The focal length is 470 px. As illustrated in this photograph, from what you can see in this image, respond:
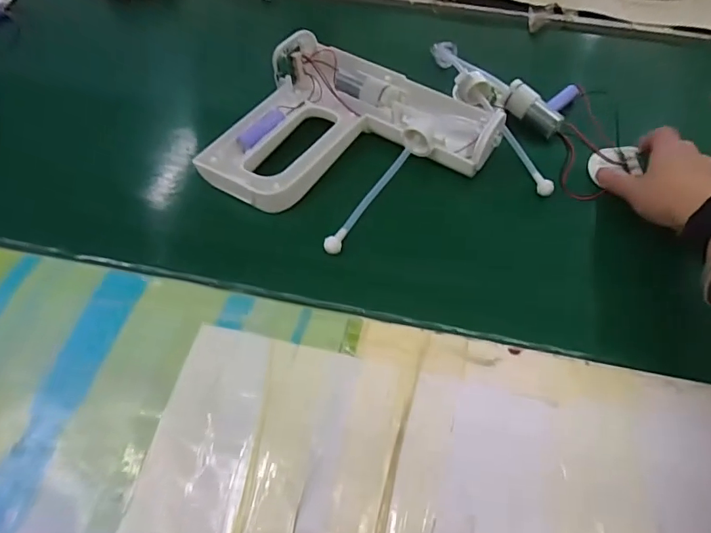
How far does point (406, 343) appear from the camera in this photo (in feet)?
1.040

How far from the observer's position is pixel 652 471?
0.866ft

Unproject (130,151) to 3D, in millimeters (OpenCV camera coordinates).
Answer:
(-376, -193, 815)

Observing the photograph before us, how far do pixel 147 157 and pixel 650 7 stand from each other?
78.6 centimetres

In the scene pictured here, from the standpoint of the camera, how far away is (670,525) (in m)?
0.250

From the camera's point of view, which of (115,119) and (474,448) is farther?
(115,119)

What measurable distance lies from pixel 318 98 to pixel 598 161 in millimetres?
270

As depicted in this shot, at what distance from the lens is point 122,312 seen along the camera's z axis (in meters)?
0.336

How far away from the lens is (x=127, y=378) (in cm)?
31.3

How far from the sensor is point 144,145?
2.755 ft

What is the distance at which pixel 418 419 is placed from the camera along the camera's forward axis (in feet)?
0.952

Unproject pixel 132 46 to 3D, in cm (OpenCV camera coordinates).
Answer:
(-35.4, -35.1, 77.2)

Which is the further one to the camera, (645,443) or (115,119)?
(115,119)

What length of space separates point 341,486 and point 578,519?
5.39 inches

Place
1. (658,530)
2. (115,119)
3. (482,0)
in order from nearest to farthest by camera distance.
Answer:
(658,530) → (482,0) → (115,119)

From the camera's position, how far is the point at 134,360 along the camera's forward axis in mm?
318

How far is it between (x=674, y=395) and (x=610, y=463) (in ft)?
0.203

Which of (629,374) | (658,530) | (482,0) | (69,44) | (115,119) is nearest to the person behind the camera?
(658,530)

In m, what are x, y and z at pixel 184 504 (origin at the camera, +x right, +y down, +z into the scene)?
(-0.096, 0.135, 0.274)

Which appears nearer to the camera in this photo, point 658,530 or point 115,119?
point 658,530

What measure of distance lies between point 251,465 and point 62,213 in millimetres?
599

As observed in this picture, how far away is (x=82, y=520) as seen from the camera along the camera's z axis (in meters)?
0.274

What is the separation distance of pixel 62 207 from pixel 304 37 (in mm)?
479
